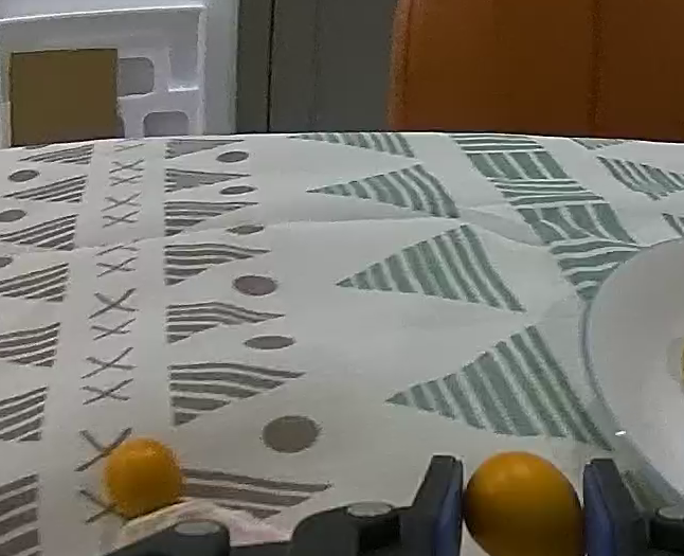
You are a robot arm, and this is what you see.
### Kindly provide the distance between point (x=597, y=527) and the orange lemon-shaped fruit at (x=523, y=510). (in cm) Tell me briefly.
approx 1.6 cm

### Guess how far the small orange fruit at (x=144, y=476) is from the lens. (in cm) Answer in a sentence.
I'd say 22.4 cm.

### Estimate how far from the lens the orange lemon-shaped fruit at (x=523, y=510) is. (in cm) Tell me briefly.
12.6 cm.

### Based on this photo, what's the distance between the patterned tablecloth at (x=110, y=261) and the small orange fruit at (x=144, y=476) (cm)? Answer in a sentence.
That's roughly 15.4 cm.

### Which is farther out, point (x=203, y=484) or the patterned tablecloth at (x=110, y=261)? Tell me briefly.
Looks like the patterned tablecloth at (x=110, y=261).

